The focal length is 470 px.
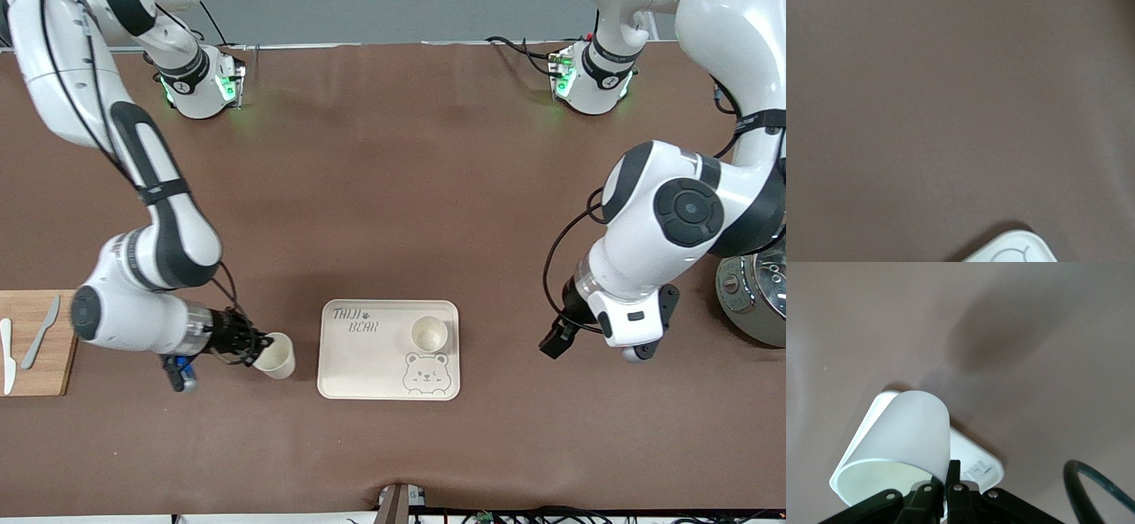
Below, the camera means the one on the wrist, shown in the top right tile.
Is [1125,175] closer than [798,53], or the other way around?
[798,53]

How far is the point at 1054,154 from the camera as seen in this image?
46.7cm

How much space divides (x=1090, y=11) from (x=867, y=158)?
0.251m

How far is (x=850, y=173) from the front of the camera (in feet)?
1.382

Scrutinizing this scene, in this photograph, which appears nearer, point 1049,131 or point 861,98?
point 861,98

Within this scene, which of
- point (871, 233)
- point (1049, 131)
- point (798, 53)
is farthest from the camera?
point (1049, 131)

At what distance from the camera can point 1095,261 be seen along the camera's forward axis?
49.0cm

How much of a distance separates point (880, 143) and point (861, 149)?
1.9cm

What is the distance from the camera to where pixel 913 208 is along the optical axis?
43.9 centimetres

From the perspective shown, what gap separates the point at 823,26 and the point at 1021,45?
0.593 feet

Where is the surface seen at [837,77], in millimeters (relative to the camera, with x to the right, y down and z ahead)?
(-110, -47, 410)

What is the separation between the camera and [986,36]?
439 mm

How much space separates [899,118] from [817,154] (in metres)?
0.082

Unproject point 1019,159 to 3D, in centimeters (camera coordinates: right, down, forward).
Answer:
(5.5, 2.8, 45.9)

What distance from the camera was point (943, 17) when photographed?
428mm

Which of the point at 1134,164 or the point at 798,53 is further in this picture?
the point at 1134,164

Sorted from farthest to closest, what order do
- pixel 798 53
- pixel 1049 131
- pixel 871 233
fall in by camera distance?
pixel 1049 131 > pixel 871 233 > pixel 798 53

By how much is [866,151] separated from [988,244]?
148 mm

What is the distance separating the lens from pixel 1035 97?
0.457 meters

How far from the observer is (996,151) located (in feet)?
1.486

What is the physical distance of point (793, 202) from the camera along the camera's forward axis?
411 millimetres

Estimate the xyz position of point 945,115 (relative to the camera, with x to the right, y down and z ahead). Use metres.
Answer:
(-0.015, -0.014, 0.438)

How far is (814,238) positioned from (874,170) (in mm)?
85
